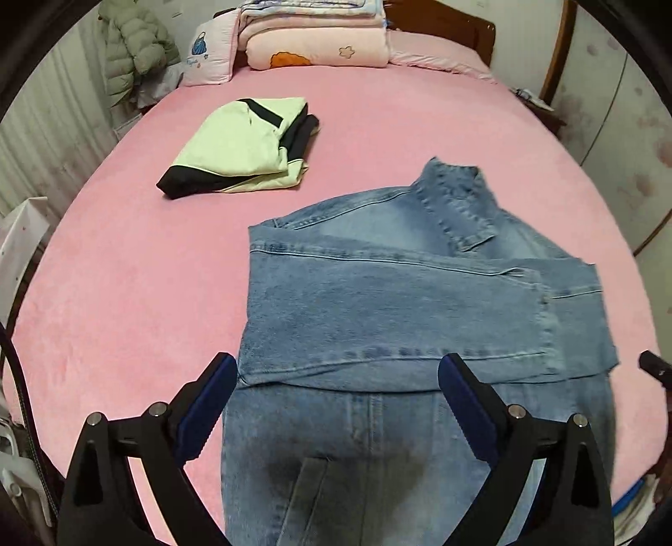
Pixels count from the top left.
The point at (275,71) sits 830 mm from the camera.
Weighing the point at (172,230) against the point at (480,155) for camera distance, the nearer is the point at (172,230).
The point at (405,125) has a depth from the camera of 538 mm.
